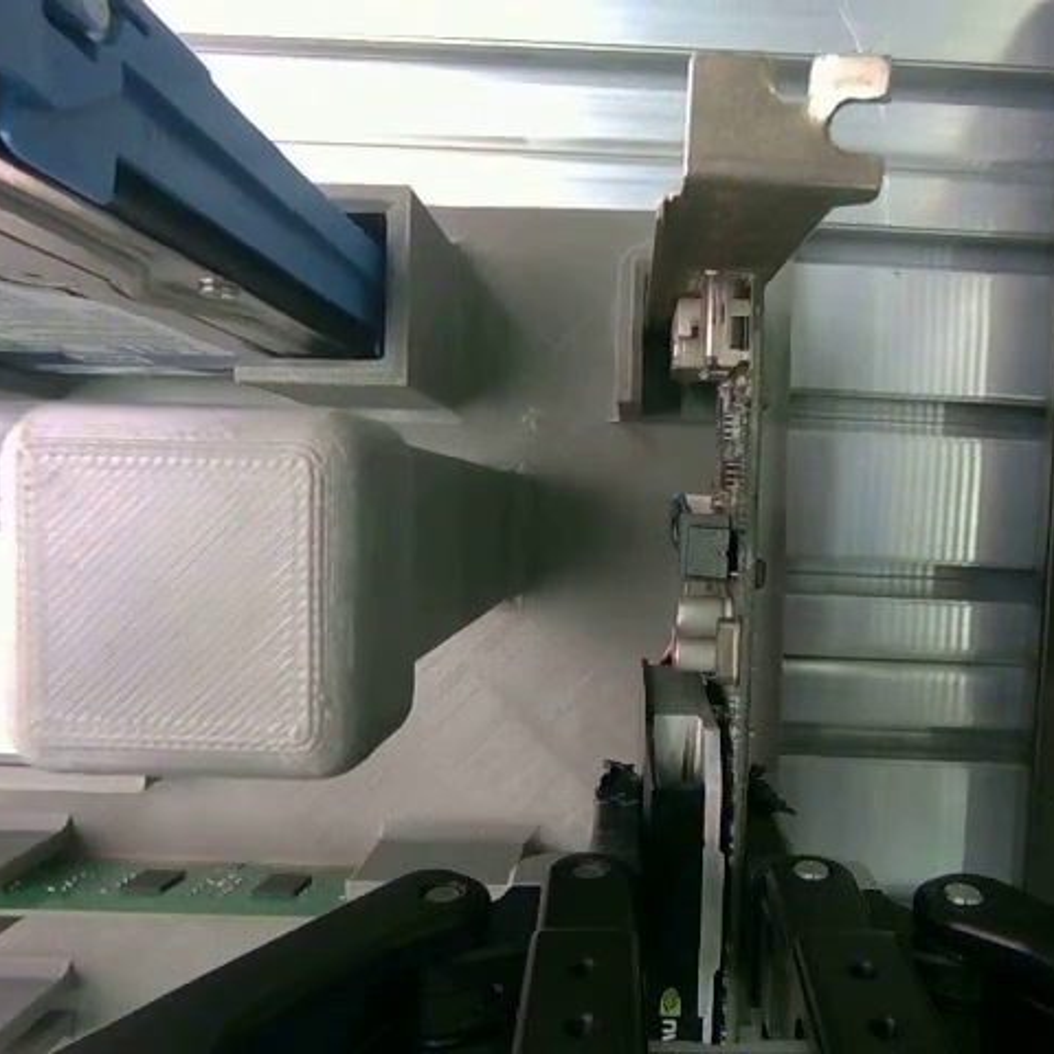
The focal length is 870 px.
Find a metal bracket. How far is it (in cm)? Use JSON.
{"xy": [752, 176], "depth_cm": 8.0}
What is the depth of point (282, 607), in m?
0.063
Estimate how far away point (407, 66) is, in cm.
20.6
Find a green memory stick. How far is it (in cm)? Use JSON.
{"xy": [163, 888], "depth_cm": 19.2}
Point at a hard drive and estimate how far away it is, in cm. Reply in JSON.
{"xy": [154, 198], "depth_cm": 9.4}
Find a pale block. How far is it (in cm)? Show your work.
Pixel: (207, 591)
Endpoints: (266, 776), (271, 409)
Apparent span = √((271 − 266)² + (776 − 409)²) = 367 px
Real span ≈ 2.8 cm
Depth = focal length × real span ÷ apparent span = 870 × 2.8 ÷ 367 = 6.6 cm
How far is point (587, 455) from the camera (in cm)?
20.3
